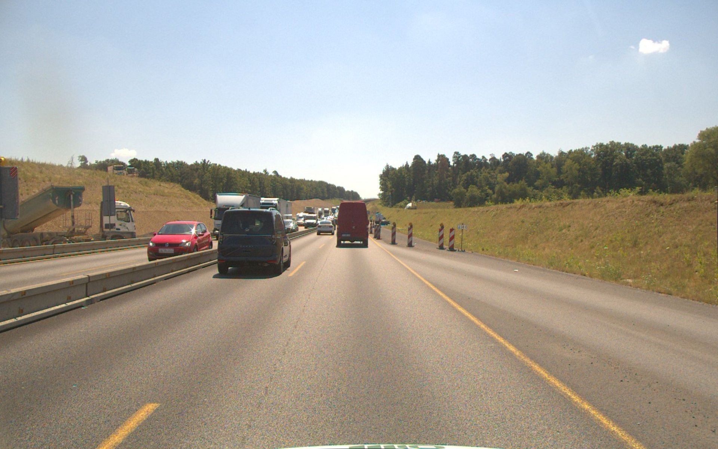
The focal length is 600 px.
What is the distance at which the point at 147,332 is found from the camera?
27.2 ft

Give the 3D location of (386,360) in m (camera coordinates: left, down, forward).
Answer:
(-0.25, 1.49, 6.79)

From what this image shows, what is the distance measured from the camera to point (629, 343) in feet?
26.0

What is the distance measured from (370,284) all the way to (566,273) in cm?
736

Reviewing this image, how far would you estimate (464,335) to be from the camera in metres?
8.27

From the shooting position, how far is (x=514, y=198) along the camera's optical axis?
5375cm

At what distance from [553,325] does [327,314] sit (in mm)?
3567

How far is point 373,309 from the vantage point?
1067 centimetres

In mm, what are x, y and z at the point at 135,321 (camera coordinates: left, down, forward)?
(3444, 1443, 9071)

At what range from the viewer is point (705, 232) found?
68.2ft

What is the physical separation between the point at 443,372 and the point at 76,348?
4.39 meters

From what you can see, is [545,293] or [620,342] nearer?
[620,342]

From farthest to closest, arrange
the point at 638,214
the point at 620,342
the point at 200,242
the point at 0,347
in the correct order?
the point at 638,214 → the point at 200,242 → the point at 620,342 → the point at 0,347

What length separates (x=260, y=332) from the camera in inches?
335

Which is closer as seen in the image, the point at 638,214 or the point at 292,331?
the point at 292,331

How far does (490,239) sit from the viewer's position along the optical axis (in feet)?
144

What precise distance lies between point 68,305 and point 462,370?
692 centimetres

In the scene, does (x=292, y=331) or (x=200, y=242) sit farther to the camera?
(x=200, y=242)

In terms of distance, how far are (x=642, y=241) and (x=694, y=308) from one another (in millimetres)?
13497

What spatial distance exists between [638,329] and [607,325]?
0.48m

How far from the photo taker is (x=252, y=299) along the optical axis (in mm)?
11935

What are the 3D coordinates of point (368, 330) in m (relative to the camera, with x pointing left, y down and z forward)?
(-0.05, 1.47, 8.47)

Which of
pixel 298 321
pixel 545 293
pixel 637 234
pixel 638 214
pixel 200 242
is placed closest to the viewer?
pixel 298 321
